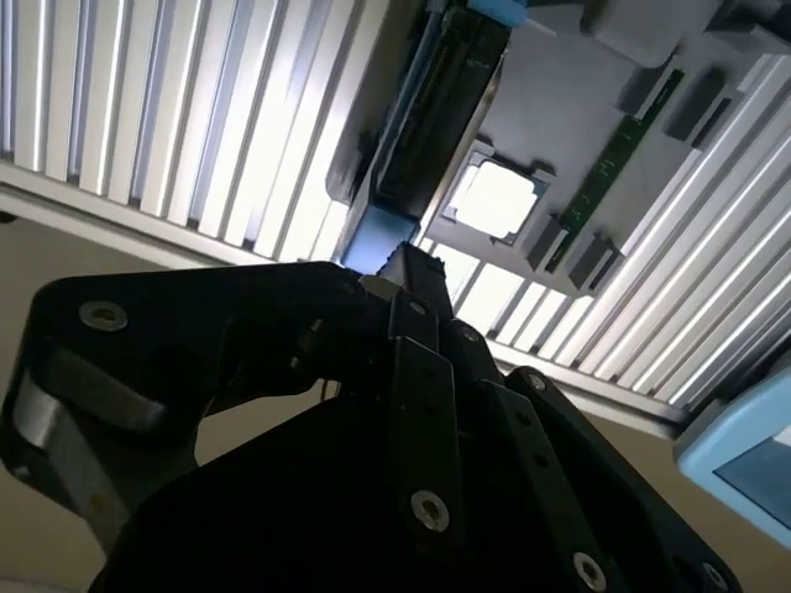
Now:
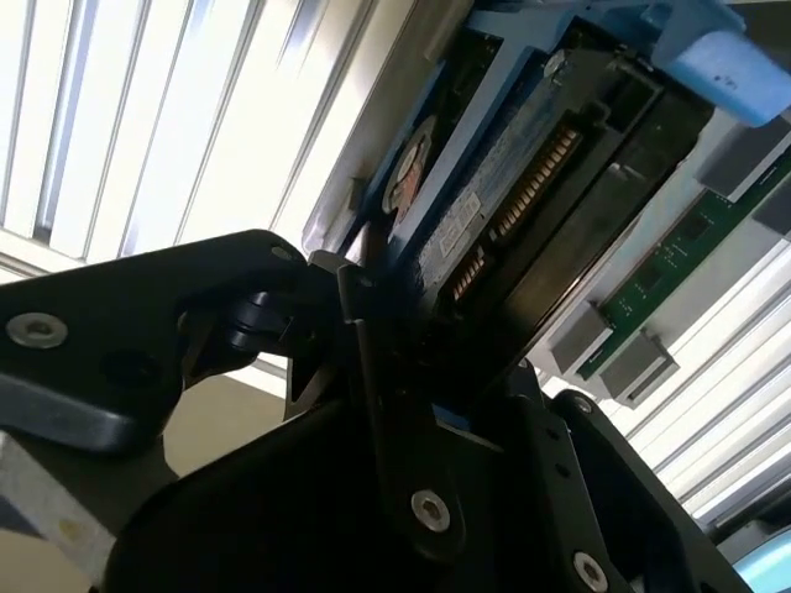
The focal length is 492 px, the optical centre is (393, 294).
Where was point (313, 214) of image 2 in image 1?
[332, 165]
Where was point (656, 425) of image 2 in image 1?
[626, 316]
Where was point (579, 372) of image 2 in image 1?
[546, 269]
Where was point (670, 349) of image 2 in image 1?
[623, 250]
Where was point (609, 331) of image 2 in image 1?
[565, 232]
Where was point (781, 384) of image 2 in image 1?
[720, 273]
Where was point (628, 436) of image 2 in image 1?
[603, 331]
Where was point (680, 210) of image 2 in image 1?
[608, 133]
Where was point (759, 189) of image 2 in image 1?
[656, 107]
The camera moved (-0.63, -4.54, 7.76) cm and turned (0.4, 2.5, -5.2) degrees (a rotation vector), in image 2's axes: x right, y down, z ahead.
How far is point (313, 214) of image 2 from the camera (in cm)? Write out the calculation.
In image 1: (332, 165)
Lens distortion: small
With the camera's turn undone = (332, 165) rotated by (-0.4, -2.5, 5.2) degrees = (322, 162)
Parallax in y = 162 − 214 = -52 px
Pixels from centre = 162 − 294 = -132 px
Depth = (focal length × move down − pixels from centre × move ahead) / parallax = (492 × (-4.54) − (-132) × 7.76) / (-52) = (-2233.68 − (-1024.32)) / (-52) = -1209.36 / (-52) = 23.3 cm
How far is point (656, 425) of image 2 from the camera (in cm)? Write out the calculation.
In image 1: (626, 316)
Lens distortion: small
With the camera's turn undone = (626, 316) rotated by (-0.4, -2.5, 5.2) degrees = (597, 339)
Parallax in y = 339 − 425 = -86 px
Pixels from centre = 339 − 294 = 45 px
Depth = (focal length × move down − pixels from centre × move ahead) / parallax = (492 × (-4.54) − 45 × 7.76) / (-86) = (-2233.68 − 349.2) / (-86) = -2582.88 / (-86) = 30.0 cm
